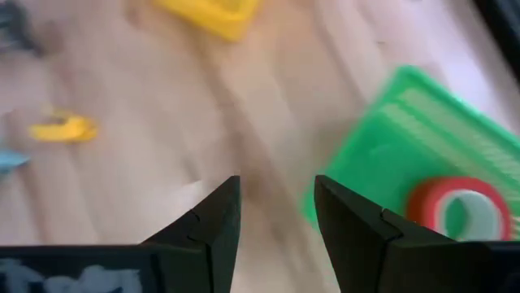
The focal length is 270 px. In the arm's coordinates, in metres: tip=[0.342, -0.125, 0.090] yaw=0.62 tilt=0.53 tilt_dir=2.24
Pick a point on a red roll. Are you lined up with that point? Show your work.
Red roll: pixel (459, 207)
Spot straight below the gripper: (276, 190)
Offset right in the image ~ 0.139 m
Offset up in the image ~ -0.013 m
Image right, in the arm's axes = (cos(yaw), sin(yaw)) = (cos(0.62), sin(0.62)) = (0.814, 0.581)
Image up, in the arm's axes = (-sin(yaw), cos(yaw)) = (-0.581, 0.814)
Move = offset right * image right + offset up * image up = 0.139 * (0.814, 0.581) + (-0.013) * (-0.581, 0.814) = (0.121, 0.070) m
New position = tip + move = (0.342, -0.125) + (0.121, 0.070) = (0.463, -0.055) m
Distance to move = sqrt(0.121**2 + 0.070**2) = 0.140 m
Lined up (within 0.02 m)? 0.140 >= 0.02, so no
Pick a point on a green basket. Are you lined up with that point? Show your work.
Green basket: pixel (407, 139)
Spot straight below the gripper: (276, 190)
Offset right in the image ~ 0.106 m
Offset up in the image ~ 0.040 m
Image right, in the arm's axes = (cos(yaw), sin(yaw)) = (cos(0.62), sin(0.62)) = (0.814, 0.581)
Image up, in the arm's axes = (-sin(yaw), cos(yaw)) = (-0.581, 0.814)
Move = offset right * image right + offset up * image up = 0.106 * (0.814, 0.581) + 0.040 * (-0.581, 0.814) = (0.063, 0.094) m
New position = tip + move = (0.342, -0.125) + (0.063, 0.094) = (0.405, -0.031) m
Distance to move = sqrt(0.063**2 + 0.094**2) = 0.113 m
Lined up (within 0.02 m)? 0.113 >= 0.02, so no
